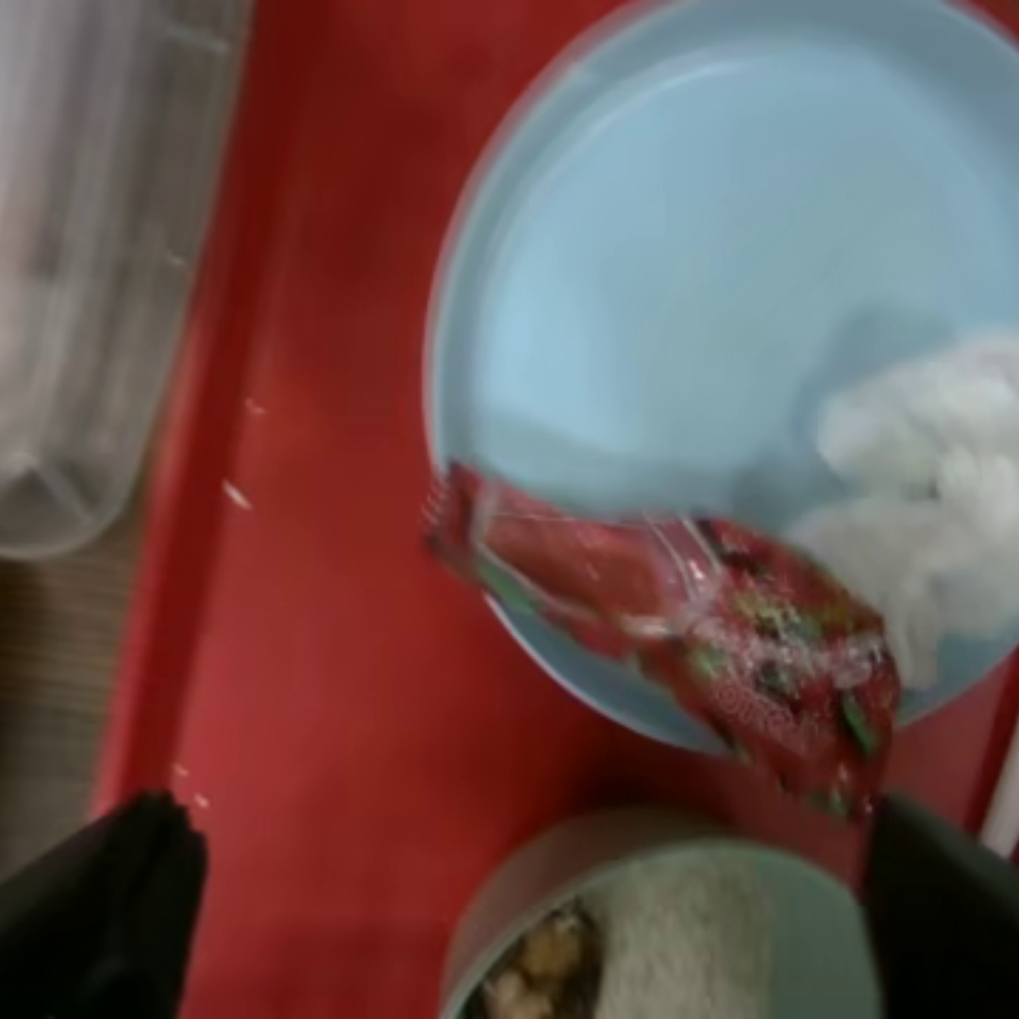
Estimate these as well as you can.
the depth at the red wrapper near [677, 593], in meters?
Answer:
0.207 meters
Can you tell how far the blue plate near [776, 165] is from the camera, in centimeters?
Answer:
22.5 centimeters
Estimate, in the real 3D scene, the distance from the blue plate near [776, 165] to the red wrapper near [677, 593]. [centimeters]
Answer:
10.8 centimeters
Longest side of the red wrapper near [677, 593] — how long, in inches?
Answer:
4.3 inches
